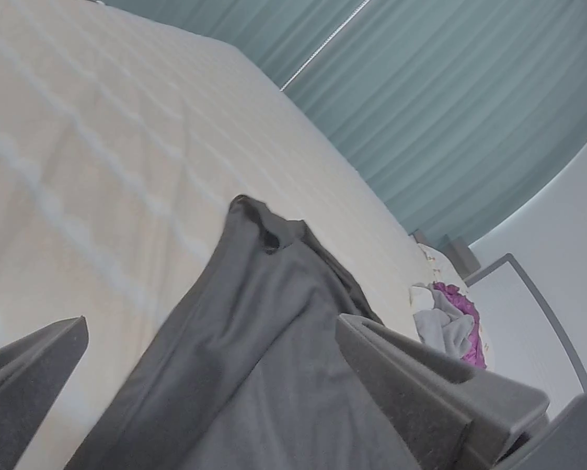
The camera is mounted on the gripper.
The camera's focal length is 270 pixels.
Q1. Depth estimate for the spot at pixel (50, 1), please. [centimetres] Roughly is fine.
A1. 20 cm

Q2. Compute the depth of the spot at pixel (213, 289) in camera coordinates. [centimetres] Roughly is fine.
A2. 21 cm

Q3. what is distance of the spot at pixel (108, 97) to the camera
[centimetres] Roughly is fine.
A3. 22 cm

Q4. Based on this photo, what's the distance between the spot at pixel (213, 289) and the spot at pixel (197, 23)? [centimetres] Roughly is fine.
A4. 178 cm

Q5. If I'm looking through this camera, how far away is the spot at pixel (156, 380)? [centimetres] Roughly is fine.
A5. 14 cm

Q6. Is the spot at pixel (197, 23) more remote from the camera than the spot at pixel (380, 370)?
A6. yep

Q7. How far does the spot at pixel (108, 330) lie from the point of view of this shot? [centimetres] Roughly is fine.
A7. 13 cm

